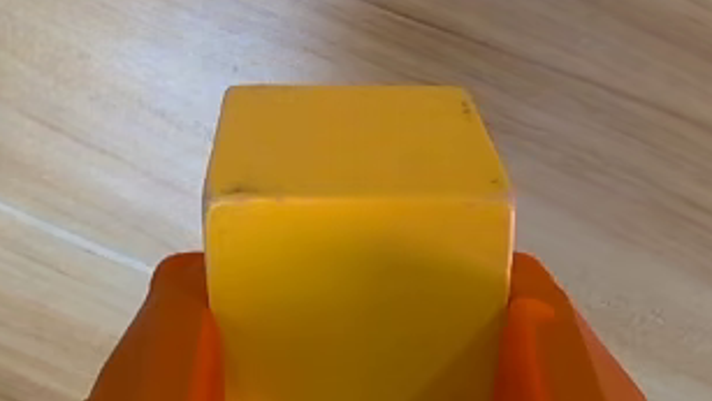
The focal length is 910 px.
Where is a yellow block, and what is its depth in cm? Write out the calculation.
Location: (356, 202)
Edges: (207, 264), (509, 264)
Size in the image = 509 − 207 = 302 px
Actual size ≈ 4.0 cm
Depth = focal length × actual size / size in the image = 910 × 4.0 / 302 = 12.1 cm
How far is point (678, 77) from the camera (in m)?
0.24
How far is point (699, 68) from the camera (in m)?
0.24
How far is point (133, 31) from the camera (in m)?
0.25
